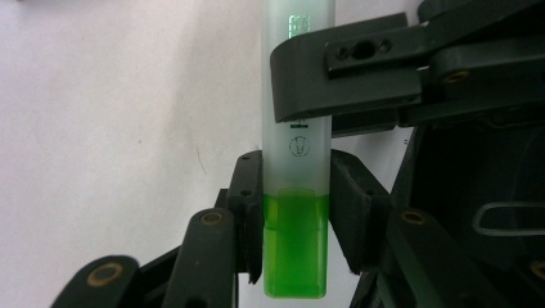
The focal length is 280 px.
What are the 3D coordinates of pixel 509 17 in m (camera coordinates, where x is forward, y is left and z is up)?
(0.057, -0.049, 0.028)

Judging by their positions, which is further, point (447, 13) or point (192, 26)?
point (192, 26)

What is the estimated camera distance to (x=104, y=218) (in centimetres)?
14.1

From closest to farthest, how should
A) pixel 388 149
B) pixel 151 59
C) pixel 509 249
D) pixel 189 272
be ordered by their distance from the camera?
pixel 189 272 < pixel 151 59 < pixel 388 149 < pixel 509 249

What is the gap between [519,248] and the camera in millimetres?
200

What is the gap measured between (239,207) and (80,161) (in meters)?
0.109

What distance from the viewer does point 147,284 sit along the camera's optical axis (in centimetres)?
6.2

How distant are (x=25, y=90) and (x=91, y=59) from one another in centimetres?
3.3

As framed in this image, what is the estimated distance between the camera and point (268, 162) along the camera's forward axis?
0.272ft

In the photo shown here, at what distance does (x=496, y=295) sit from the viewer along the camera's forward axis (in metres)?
0.046

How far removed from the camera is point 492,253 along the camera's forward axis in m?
0.197

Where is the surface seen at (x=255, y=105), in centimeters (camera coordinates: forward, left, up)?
(15.1, 0.9, 2.6)

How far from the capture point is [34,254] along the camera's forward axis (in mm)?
136

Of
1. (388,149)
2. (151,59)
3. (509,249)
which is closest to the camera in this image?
(151,59)

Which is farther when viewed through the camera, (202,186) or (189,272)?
(202,186)

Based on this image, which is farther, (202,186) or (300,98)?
(202,186)

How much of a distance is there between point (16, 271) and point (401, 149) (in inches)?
8.43

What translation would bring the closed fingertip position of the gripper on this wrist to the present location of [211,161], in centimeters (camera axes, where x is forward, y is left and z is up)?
(3.5, 4.2, 0.4)

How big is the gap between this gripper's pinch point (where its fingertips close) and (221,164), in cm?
5.2

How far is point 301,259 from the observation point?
0.084m

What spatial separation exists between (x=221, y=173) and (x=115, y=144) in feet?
0.181

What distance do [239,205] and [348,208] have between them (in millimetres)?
31

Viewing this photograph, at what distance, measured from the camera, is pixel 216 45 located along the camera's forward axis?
0.146 m

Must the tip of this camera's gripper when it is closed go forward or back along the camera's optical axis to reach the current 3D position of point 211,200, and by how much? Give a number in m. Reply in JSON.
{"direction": "forward", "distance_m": 0.036}

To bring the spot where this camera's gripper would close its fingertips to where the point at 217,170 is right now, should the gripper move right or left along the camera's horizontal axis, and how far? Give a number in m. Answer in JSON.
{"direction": "left", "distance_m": 0.039}

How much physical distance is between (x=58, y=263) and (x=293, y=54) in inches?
6.07

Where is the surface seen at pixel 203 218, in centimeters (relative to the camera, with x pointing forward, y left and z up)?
(6.9, 1.7, -1.6)
